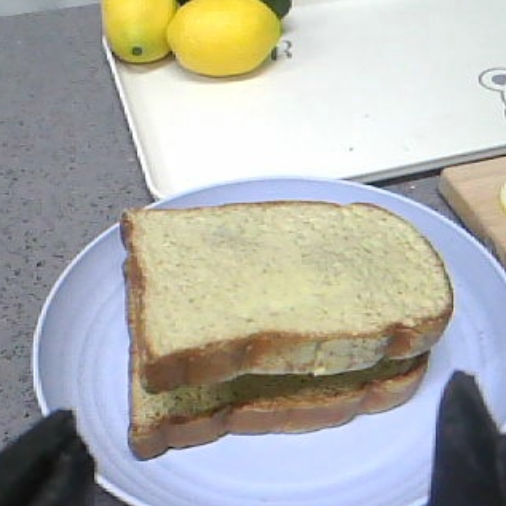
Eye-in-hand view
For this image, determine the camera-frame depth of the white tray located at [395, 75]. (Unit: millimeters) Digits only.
585
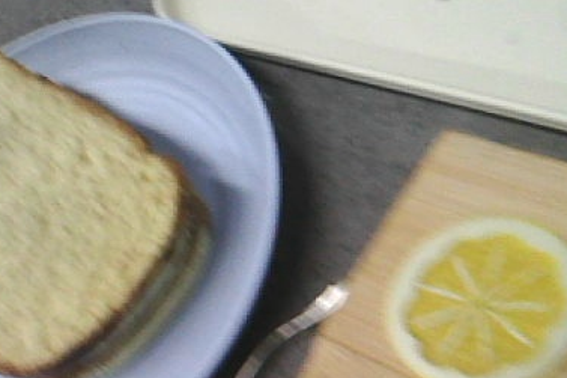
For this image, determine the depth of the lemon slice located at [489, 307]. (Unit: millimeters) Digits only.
228
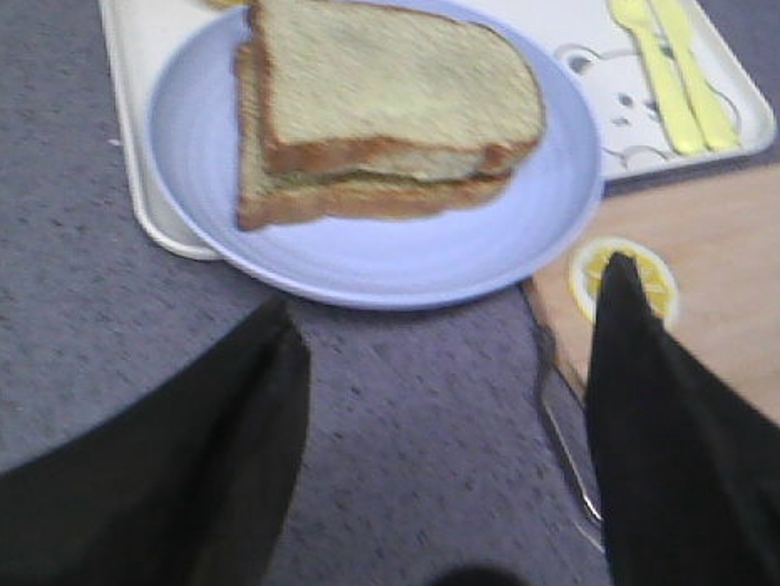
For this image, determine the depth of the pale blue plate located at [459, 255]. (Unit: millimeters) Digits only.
386
